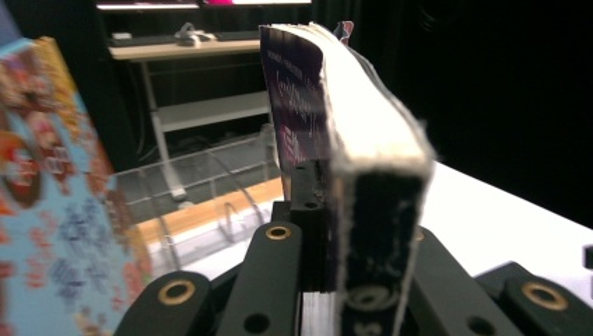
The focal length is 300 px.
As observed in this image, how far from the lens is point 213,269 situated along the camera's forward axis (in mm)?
402

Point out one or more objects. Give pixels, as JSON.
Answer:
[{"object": "purple-black cover", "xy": [301, 105]}]

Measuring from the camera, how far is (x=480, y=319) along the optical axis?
0.05 metres
